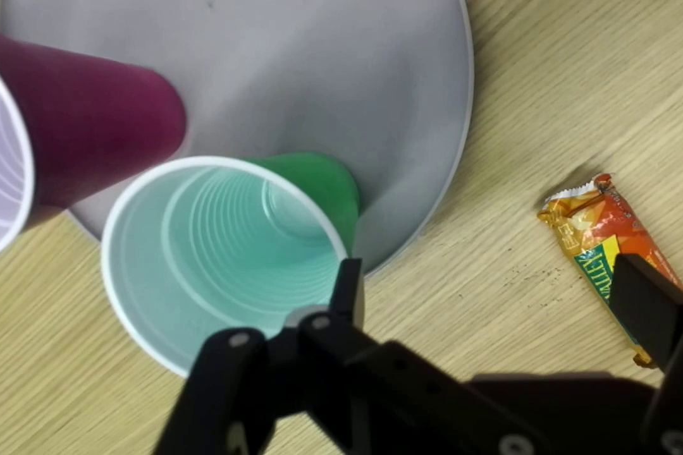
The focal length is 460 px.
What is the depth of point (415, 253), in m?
0.288
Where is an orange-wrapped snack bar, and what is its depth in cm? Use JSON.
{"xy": [631, 227], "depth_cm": 25.3}
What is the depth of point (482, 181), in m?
0.272
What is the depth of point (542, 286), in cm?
28.5
